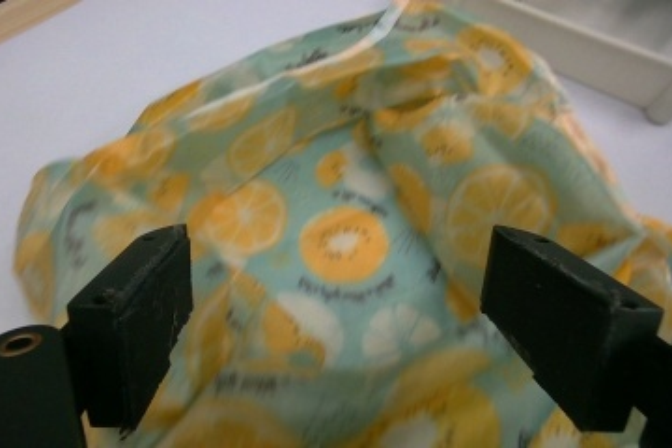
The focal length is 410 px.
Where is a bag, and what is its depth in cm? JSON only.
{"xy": [355, 252], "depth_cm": 21.9}
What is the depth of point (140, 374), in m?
0.071
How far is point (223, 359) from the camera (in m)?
0.150
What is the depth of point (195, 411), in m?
0.126
